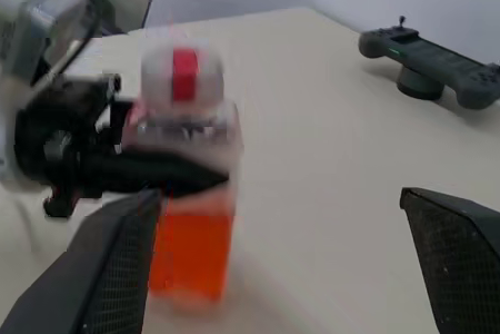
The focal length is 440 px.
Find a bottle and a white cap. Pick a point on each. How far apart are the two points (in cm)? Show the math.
Bottle: pixel (181, 115), depth ≈ 21.0 cm
White cap: pixel (181, 74), depth ≈ 19.7 cm
Gap in the image plane ≈ 1.7 cm
Depth gap = 21.0 - 19.7 = 1.3 cm
Total distance = √(gap in the image plane² + depth gap²) = √(1.7² + 1.3²) = 2.1 cm
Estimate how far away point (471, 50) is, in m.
0.625
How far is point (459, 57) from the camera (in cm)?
58.5
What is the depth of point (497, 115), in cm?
57.1
